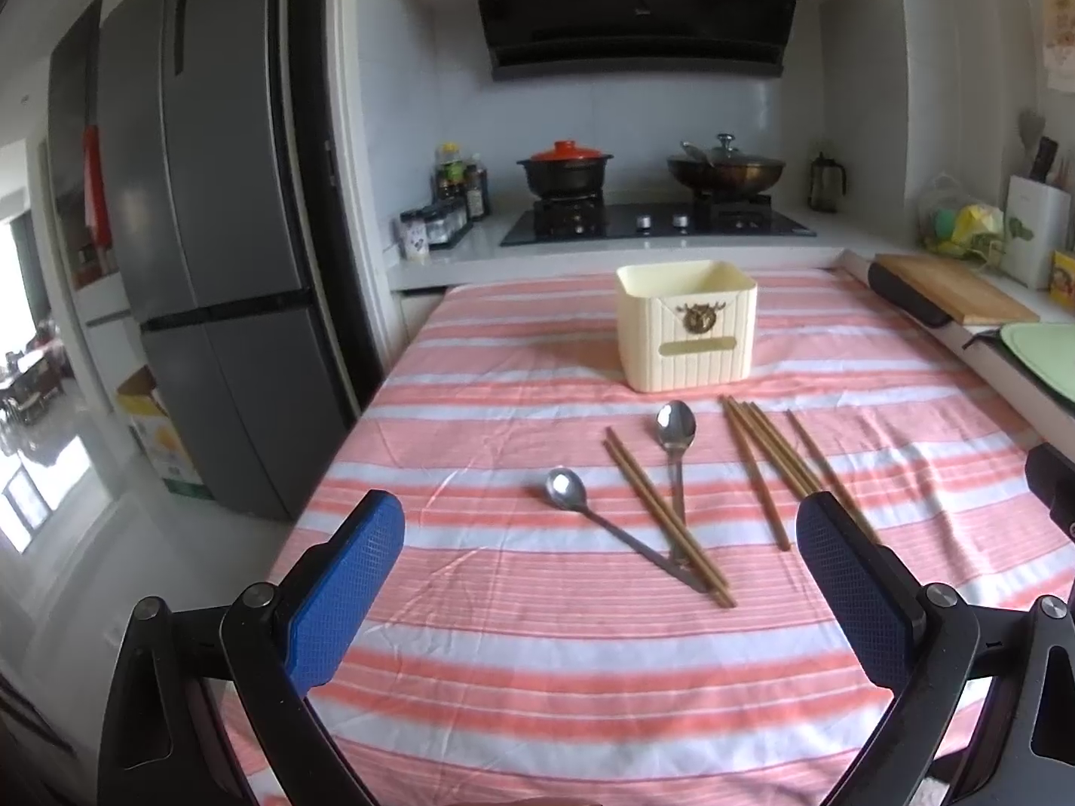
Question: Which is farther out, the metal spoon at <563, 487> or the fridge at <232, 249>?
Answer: the fridge

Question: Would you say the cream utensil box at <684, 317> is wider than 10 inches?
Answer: no

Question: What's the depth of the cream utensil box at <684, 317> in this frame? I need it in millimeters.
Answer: roughly 516 millimeters

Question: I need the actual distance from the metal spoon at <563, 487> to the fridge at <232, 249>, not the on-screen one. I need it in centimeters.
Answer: roughly 101.3 centimeters

